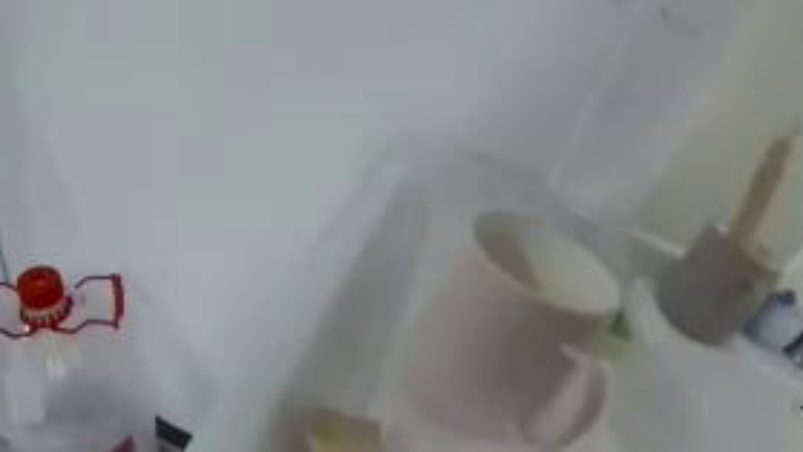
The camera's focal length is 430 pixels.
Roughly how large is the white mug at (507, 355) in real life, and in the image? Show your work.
True size ≈ 11.0 cm
Endpoints: (491, 435), (536, 218)
Size in pixels = √((536 - 491)² + (435 - 218)²) = 222 px
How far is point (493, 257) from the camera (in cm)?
20.6
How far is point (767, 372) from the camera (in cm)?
36.3
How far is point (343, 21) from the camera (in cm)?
38.2
